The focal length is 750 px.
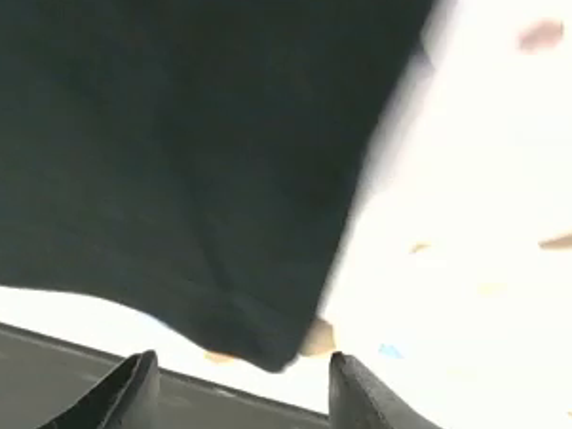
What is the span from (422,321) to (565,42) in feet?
0.271

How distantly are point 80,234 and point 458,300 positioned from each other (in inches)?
3.84

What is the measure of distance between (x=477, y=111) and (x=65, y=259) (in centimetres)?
11.3

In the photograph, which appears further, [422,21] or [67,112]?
[67,112]

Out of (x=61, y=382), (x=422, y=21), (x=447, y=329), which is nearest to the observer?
(x=422, y=21)

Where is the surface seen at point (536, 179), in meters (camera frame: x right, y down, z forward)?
(0.052, -0.007, 0.159)

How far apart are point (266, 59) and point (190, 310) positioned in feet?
0.270

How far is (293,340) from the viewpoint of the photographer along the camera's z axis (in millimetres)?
206

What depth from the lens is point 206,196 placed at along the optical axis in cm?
17.5

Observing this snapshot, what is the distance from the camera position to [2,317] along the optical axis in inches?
9.23

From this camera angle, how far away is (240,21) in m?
0.144

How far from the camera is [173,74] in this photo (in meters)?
0.156

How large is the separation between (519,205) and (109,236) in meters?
0.099

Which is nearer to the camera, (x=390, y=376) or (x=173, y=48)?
(x=173, y=48)

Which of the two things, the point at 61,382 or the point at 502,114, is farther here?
the point at 61,382

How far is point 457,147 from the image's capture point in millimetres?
158

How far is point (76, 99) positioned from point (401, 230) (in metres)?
0.079

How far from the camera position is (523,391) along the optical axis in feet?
0.676

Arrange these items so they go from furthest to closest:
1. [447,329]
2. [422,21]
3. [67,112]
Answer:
[447,329]
[67,112]
[422,21]

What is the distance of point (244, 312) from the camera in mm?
201

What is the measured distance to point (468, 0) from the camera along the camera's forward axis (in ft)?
0.449

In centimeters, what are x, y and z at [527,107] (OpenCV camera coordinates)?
(4.6, -2.0, 14.8)

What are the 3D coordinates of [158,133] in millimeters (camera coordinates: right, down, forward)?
(-28, -18, 166)
